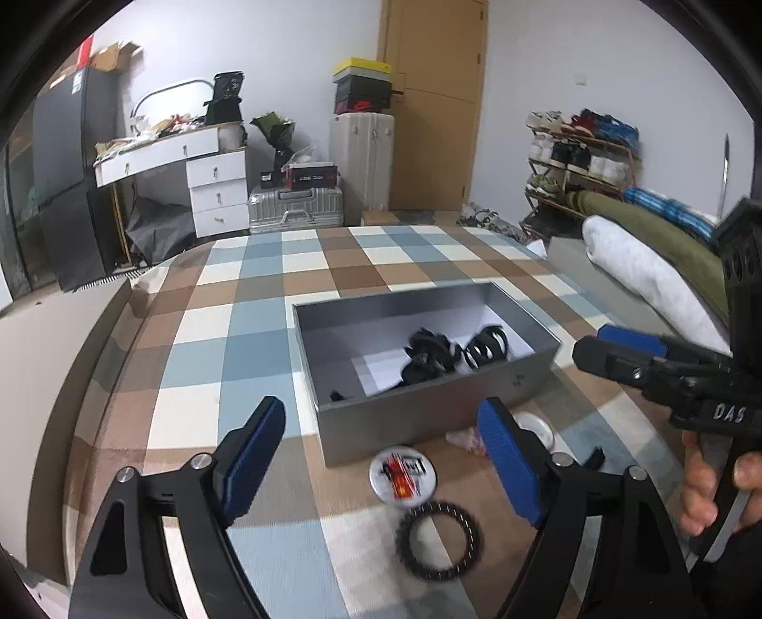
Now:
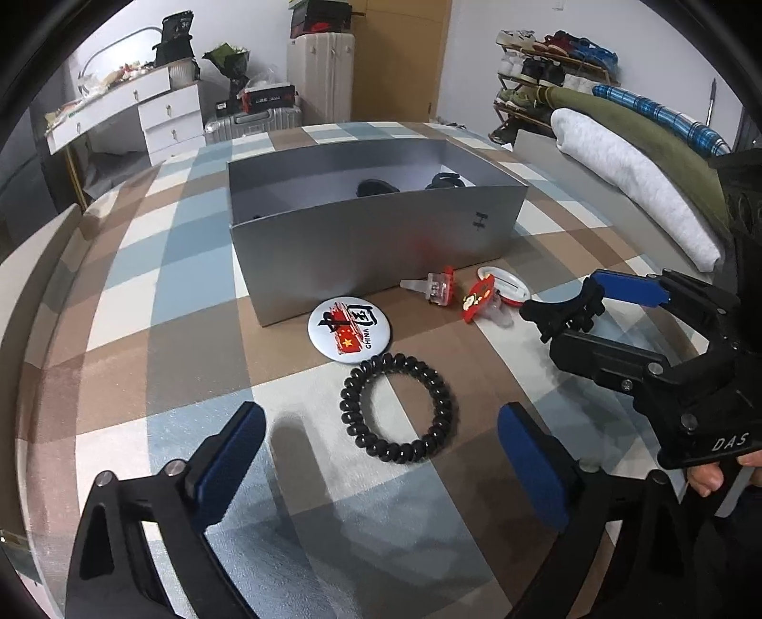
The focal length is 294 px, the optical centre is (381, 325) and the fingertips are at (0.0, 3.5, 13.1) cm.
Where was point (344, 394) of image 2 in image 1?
[398, 534]
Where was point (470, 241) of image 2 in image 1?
[507, 394]
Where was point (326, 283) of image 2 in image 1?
[385, 438]
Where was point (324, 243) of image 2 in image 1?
[389, 415]
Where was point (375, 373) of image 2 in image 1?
[422, 514]
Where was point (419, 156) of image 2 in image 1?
[465, 300]
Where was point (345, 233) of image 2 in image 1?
[407, 408]
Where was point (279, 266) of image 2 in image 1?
[350, 431]
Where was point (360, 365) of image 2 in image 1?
[412, 510]
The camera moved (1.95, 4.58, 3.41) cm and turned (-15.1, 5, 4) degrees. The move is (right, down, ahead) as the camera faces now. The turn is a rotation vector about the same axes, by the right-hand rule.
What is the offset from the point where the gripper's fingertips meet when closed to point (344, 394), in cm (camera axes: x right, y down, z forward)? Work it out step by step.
In image 1: (398, 534)
Lens distortion: too large to triangulate
Estimated depth ≈ 12.4 cm
Right of the camera = (x − centre x) × depth ÷ focal length = (344 − 381) × 12.4 ÷ 294 = -1.6 cm
Down from the camera = (y − centre y) × depth ÷ focal length = (394 − 325) × 12.4 ÷ 294 = 2.9 cm
Offset = (right, down, depth) − fingertips = (-1.6, 2.9, 12.4) − (0.0, 3.5, 13.1) = (-1.6, -0.6, -0.7) cm
Between the fingers? yes
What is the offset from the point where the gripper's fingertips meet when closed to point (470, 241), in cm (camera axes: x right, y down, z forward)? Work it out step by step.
In image 1: (507, 394)
Lens distortion: too large to triangulate
Estimated depth ≈ 17.8 cm
Right of the camera ≈ 5.7 cm
Down from the camera ≈ -5.4 cm
Offset = (right, down, depth) − fingertips = (5.7, -5.4, 17.8) − (0.0, 3.5, 13.1) = (5.7, -8.9, 4.7) cm
Between the fingers? no
